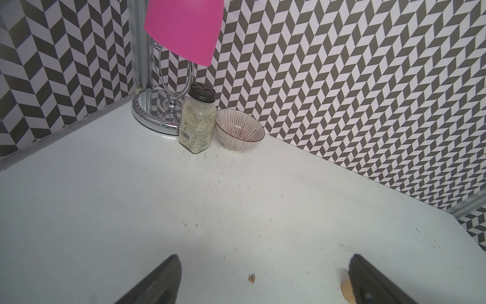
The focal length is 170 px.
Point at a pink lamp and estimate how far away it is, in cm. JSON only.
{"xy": [184, 29], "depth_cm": 19.1}
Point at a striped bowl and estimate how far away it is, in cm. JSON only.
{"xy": [240, 127], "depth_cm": 42.1}
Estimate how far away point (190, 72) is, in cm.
32.1
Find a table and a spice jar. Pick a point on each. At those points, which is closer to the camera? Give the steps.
Table: pixel (105, 197), depth ≈ 22.5 cm
Spice jar: pixel (197, 124), depth ≈ 30.0 cm
Comparison: 22.5 < 30.0
Closer to the camera: table
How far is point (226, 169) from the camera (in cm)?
35.3
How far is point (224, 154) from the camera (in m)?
0.381
